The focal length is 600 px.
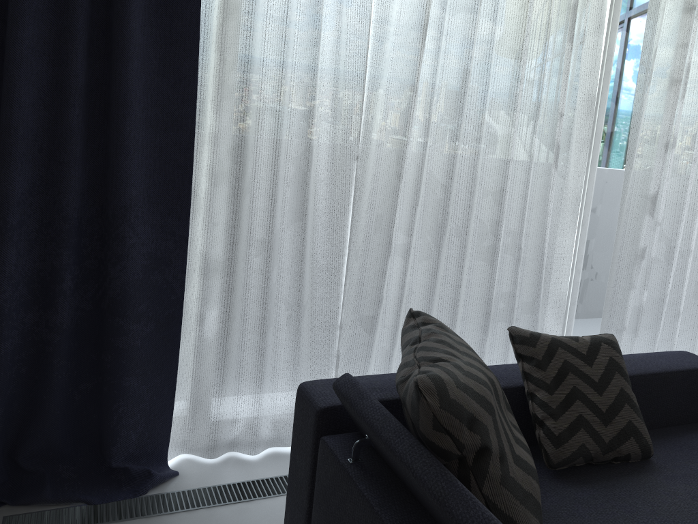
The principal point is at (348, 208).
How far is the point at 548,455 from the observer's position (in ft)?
5.50

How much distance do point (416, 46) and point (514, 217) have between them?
2.83 ft

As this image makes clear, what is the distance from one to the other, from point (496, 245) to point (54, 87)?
1.71m

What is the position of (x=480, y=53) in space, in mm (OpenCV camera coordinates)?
(520, -609, 2373)

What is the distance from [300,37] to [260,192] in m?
0.55

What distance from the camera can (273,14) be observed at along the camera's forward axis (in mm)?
2033

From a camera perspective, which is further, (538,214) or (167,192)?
(538,214)

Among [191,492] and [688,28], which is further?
[688,28]

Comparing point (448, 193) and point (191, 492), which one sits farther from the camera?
point (448, 193)

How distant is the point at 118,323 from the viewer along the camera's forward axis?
1.87 m

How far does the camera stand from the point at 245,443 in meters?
2.20

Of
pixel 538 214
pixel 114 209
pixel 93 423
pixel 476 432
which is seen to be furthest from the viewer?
pixel 538 214

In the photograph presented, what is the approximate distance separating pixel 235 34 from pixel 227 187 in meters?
0.50

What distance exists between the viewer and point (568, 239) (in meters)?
2.68

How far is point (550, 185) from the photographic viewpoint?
255 centimetres

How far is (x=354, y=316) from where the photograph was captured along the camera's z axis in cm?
233

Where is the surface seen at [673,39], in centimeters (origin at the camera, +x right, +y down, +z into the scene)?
(144, -75, 267)

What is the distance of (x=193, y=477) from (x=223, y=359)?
40 cm

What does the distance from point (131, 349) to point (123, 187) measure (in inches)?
20.4

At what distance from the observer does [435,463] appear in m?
1.15

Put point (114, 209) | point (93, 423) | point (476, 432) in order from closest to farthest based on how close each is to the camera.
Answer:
point (476, 432), point (114, 209), point (93, 423)

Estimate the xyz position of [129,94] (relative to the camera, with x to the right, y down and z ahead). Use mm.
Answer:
(-646, -335, 1776)

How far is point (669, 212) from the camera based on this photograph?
286 cm
